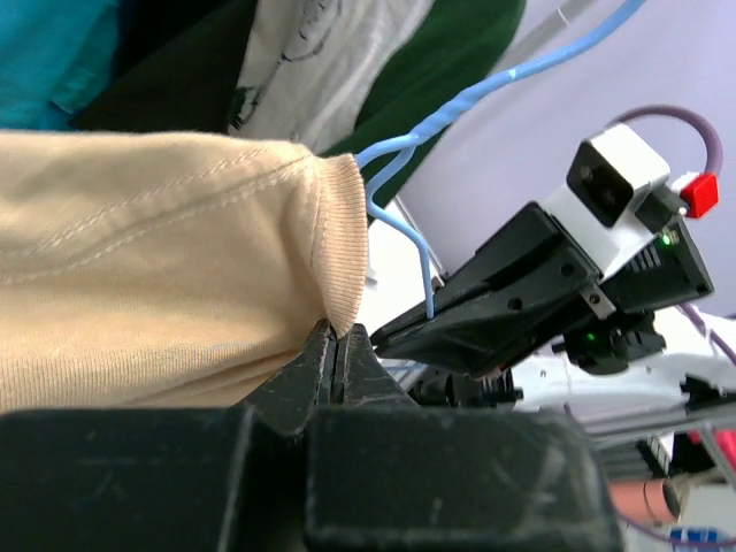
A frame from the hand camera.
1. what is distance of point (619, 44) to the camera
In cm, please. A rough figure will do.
60
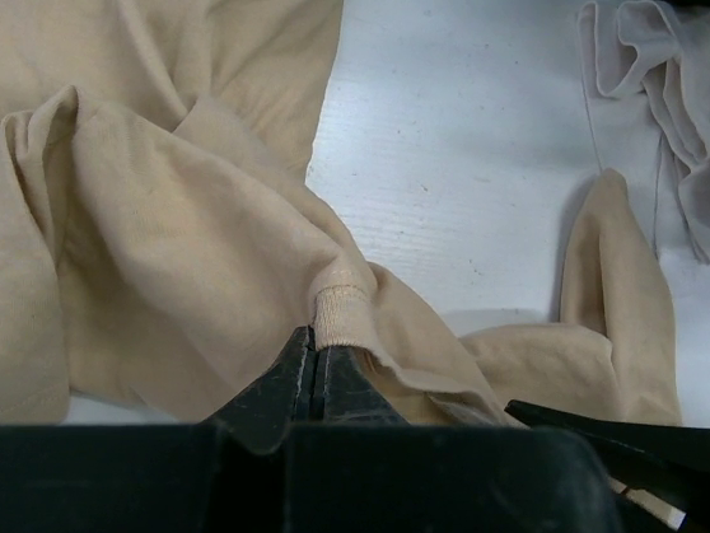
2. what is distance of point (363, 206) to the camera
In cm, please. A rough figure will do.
27
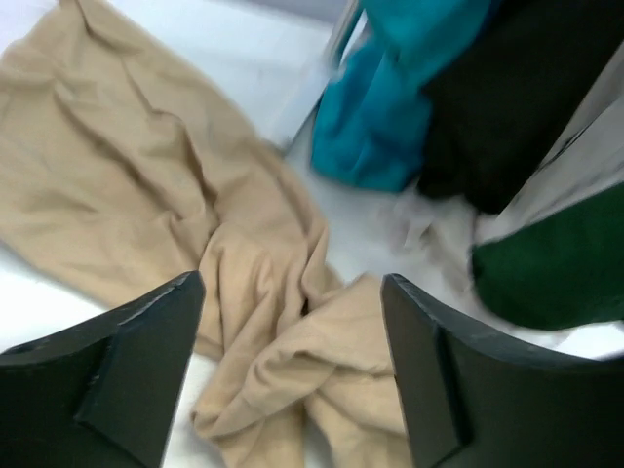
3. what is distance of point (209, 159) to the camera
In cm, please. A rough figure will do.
36
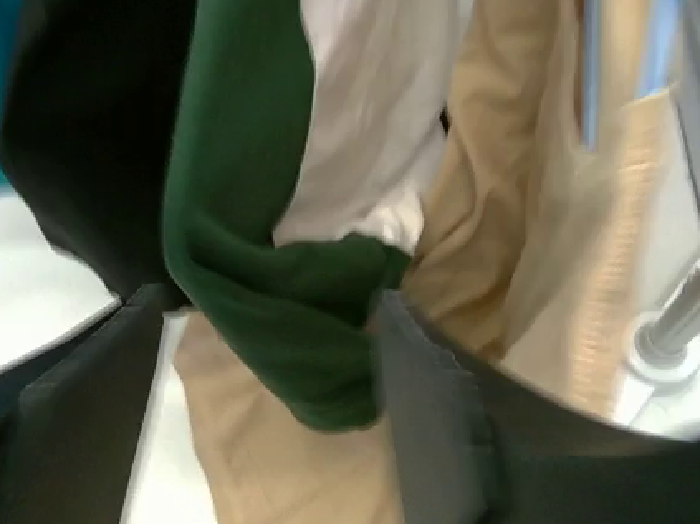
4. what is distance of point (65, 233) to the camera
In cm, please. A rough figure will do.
38
